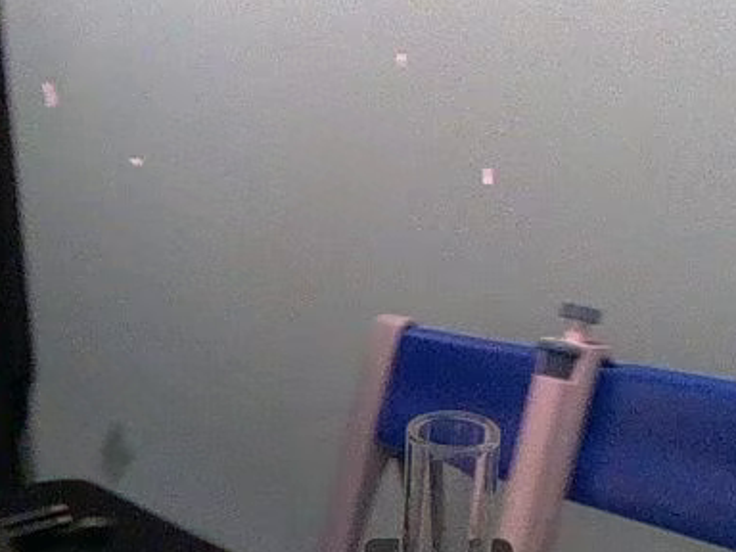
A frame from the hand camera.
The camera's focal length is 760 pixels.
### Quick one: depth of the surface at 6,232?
about 98.1 centimeters

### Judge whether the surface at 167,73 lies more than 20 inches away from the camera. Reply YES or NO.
YES

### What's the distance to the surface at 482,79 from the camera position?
about 51.8 centimeters

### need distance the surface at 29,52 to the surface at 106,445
about 48.9 centimeters

